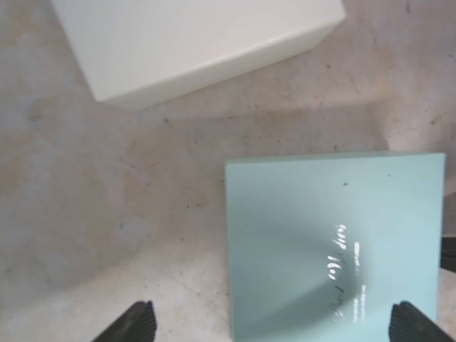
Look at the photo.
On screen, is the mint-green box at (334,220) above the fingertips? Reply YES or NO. YES.
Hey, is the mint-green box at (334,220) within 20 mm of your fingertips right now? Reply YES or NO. NO
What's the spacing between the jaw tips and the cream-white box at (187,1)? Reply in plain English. The separation between the fingertips and the cream-white box at (187,1) measures 0.103 m.
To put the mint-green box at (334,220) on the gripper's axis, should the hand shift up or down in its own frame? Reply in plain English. In the gripper frame, the vertical direction toward the mint-green box at (334,220) is up.
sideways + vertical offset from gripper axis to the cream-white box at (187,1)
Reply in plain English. The sideways and vertical offset from the gripper's axis to the cream-white box at (187,1) is 0.025 m left and 0.094 m up.
